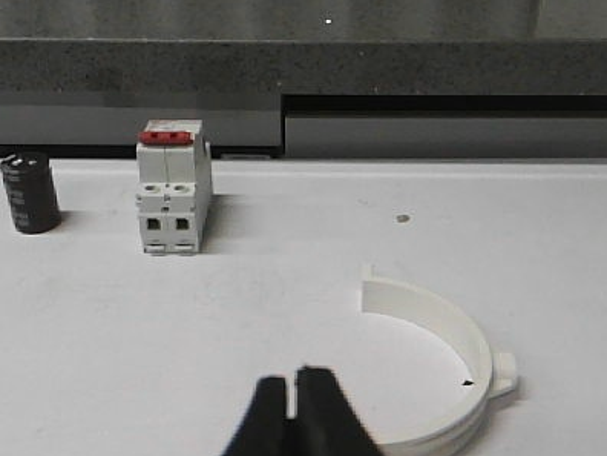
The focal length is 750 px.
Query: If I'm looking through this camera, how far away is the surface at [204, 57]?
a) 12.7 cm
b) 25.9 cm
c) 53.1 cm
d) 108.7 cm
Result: c
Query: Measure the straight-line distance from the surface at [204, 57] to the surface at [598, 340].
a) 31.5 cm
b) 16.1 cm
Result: a
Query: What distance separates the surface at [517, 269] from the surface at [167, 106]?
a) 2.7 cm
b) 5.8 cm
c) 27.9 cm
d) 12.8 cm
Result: c
